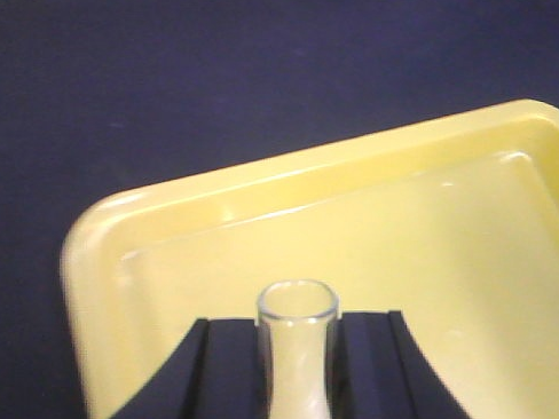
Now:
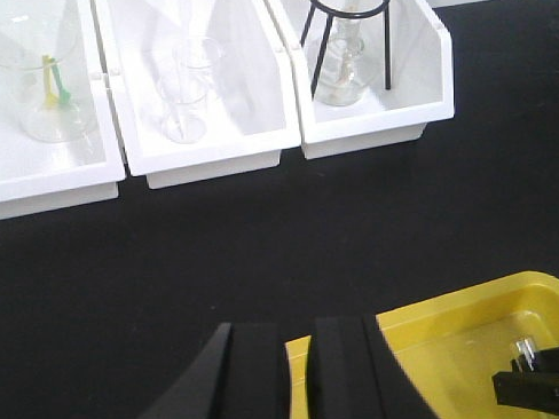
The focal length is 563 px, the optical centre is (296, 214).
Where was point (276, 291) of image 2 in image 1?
[199, 108]
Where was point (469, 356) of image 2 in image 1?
[443, 202]
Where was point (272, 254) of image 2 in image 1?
[194, 59]
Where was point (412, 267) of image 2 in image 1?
[381, 90]
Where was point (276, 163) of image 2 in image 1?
out of view
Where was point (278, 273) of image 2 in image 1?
[203, 84]
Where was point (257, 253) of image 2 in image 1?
[173, 56]
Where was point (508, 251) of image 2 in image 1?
[498, 78]
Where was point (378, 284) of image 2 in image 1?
[336, 108]
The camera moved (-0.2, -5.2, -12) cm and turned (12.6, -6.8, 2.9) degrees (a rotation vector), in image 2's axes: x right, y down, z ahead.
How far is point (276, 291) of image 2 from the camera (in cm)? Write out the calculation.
In image 1: (199, 108)
Lens distortion: small
Corrected for the turn = (199, 108) rotated by (-12.6, 6.8, -2.9) degrees = (266, 237)
Parallax in y = 237 - 291 = -54 px
Pixels from centre = 237 - 214 = 23 px
Depth = (focal length * move down - pixels from centre * move ahead) / parallax = (563 * (-5.2) - 23 * (-12)) / (-54) = (-2927.6 - (-276)) / (-54) = -2651.6 / (-54) = 49.1 cm
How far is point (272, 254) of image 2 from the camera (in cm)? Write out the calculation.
In image 1: (194, 59)
Lens distortion: small
Corrected for the turn = (194, 59) rotated by (-12.6, 6.8, -2.9) degrees = (260, 191)
Parallax in y = 191 - 254 = -63 px
Pixels from centre = 191 - 214 = -23 px
Depth = (focal length * move down - pixels from centre * move ahead) / parallax = (563 * (-5.2) - (-23) * (-12)) / (-63) = (-2927.6 - 276) / (-63) = -3203.6 / (-63) = 50.9 cm
